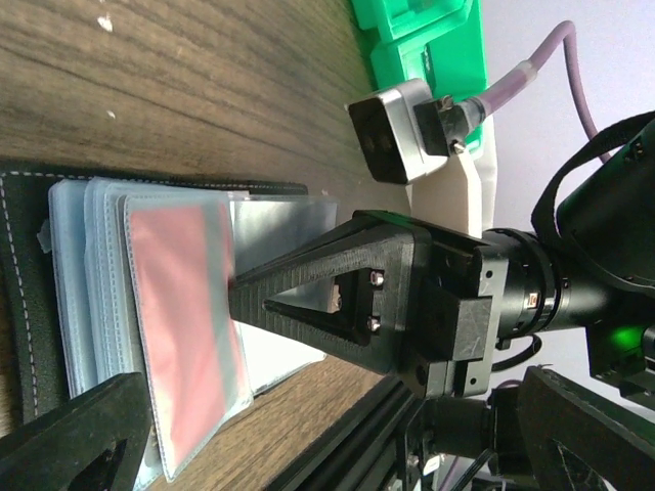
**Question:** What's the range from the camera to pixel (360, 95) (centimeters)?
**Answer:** That's 33.1 cm.

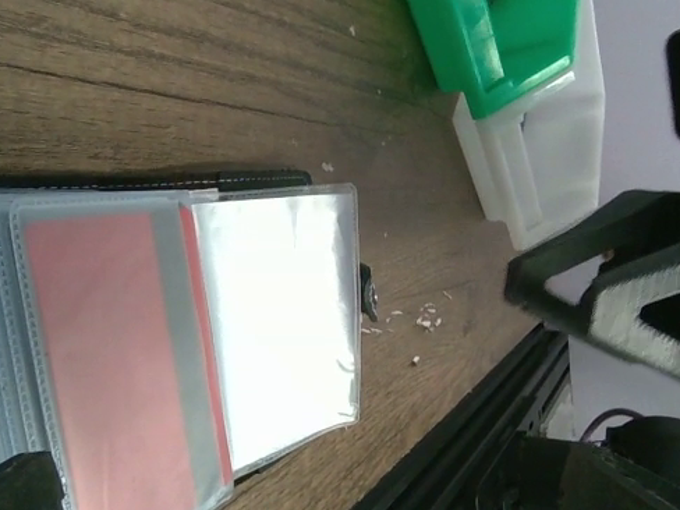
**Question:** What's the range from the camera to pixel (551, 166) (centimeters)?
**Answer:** That's 46.0 cm.

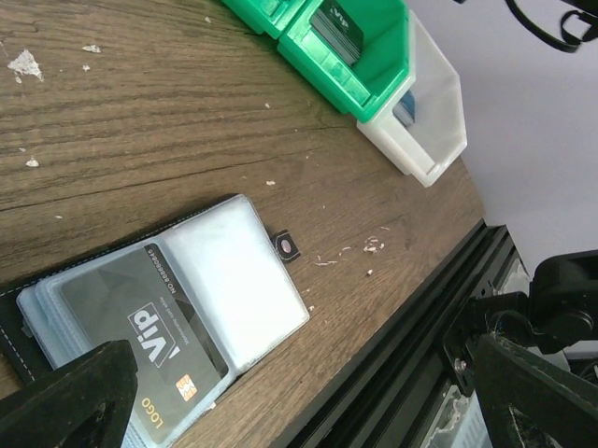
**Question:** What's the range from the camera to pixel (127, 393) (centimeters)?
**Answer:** That's 9.1 cm.

